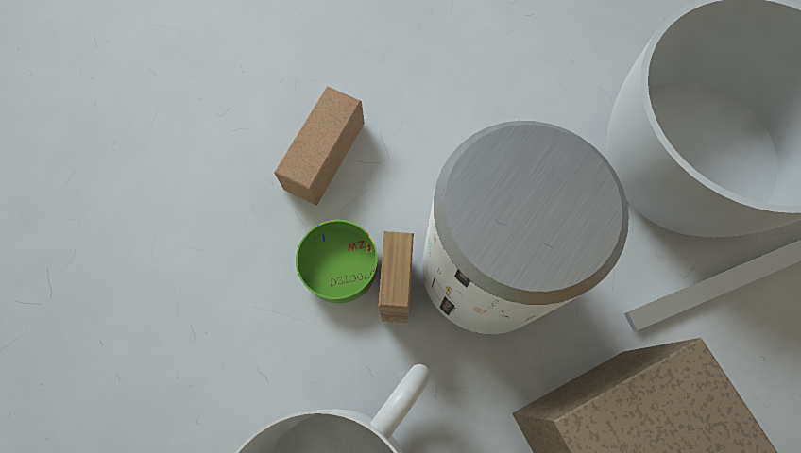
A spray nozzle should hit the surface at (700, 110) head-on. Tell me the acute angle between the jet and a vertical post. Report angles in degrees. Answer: approx. 0 deg
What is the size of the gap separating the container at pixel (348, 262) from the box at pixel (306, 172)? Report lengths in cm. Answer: approx. 1.7 centimetres
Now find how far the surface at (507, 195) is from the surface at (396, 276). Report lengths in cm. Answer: approx. 7.2 centimetres
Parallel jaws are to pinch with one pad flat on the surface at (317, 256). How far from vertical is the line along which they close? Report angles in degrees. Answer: approx. 0 deg
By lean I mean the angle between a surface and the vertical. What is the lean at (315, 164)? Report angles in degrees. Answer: approx. 89 deg
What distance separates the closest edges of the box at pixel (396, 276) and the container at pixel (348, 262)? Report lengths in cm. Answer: approx. 0.4 centimetres
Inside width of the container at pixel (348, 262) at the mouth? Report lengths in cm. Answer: approx. 4.2 centimetres
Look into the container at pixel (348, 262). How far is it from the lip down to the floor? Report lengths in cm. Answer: approx. 1.4 centimetres
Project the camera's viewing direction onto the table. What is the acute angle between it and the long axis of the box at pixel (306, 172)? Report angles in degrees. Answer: approx. 26 deg
